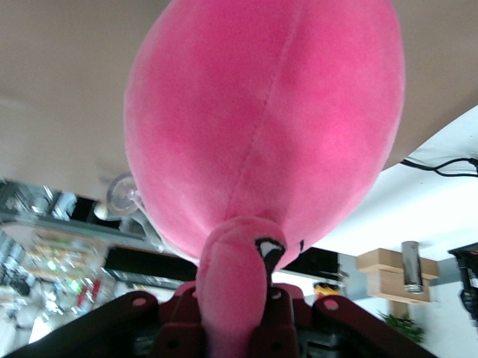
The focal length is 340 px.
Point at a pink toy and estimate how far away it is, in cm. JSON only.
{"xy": [265, 96], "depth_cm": 13.4}
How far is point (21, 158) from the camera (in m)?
0.922
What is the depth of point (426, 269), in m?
1.291
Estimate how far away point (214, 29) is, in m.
0.138
